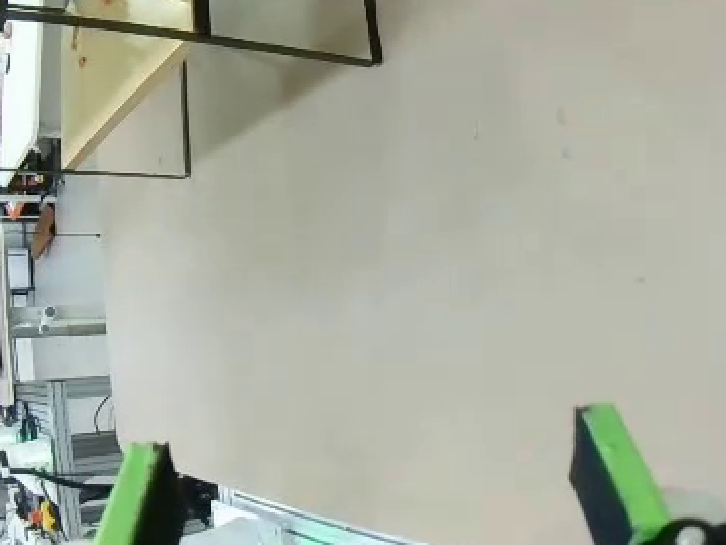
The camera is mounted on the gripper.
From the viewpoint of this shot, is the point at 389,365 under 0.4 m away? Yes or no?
No.
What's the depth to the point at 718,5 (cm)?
That's 32.9 cm.
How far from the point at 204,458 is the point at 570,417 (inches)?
22.7 in or so.
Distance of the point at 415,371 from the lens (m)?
Looks like 0.545 m.
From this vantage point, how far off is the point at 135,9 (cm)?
Its depth is about 57.4 cm.
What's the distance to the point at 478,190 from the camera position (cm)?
Looks like 48.4 cm.
